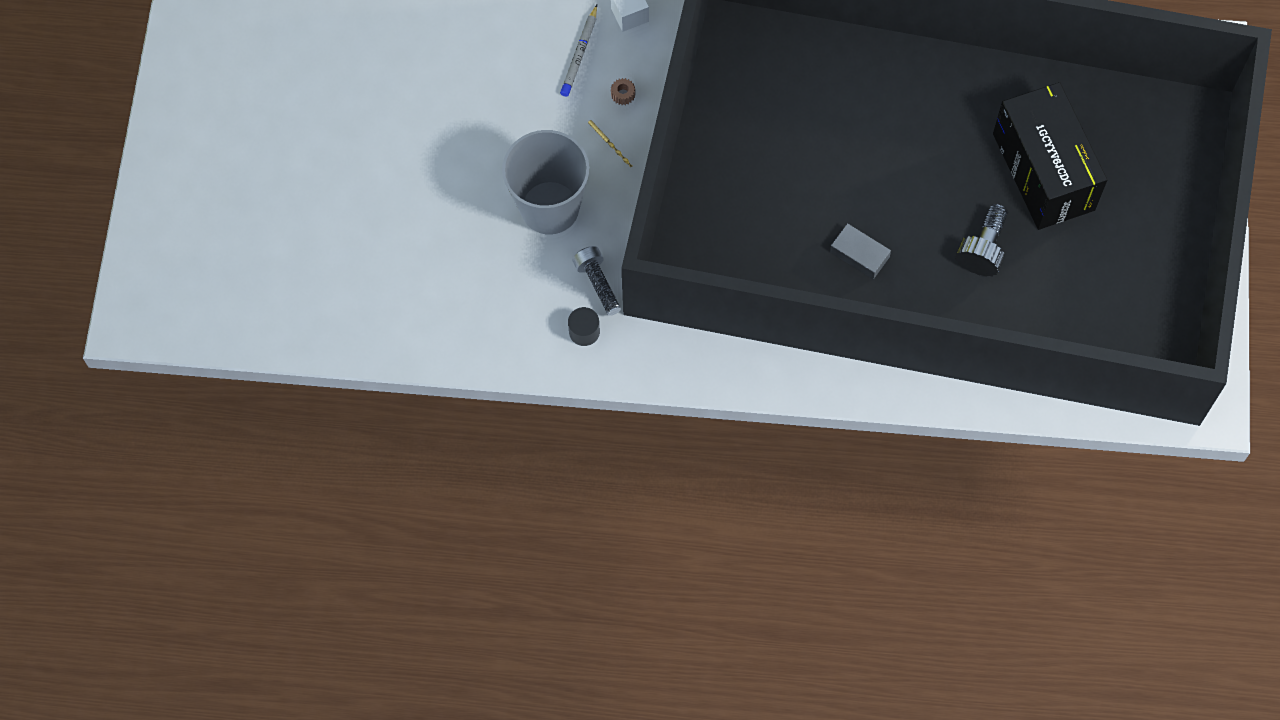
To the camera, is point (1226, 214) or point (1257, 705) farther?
point (1257, 705)

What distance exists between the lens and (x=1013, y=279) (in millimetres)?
2405

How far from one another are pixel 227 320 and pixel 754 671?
3.323 ft

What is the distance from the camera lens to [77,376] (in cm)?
325.7

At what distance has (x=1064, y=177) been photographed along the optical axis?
236.4 centimetres

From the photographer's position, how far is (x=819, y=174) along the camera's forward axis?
2.45 metres

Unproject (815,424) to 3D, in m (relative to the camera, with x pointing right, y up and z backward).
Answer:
(0.181, -0.066, -2.373)

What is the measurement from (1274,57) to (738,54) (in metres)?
1.25

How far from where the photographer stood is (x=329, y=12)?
253.4cm

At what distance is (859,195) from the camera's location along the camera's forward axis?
2.44 metres

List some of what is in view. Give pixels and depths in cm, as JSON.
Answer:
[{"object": "box", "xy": [1049, 156], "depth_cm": 237.3}]

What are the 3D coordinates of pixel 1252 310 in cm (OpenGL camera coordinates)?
(87.0, 7.0, -327.5)

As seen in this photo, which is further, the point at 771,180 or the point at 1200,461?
the point at 1200,461

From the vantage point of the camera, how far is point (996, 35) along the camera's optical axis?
8.131ft

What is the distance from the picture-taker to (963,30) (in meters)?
2.48

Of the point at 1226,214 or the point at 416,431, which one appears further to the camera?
the point at 416,431

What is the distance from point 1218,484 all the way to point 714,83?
43.26 inches

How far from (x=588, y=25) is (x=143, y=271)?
1.793 feet
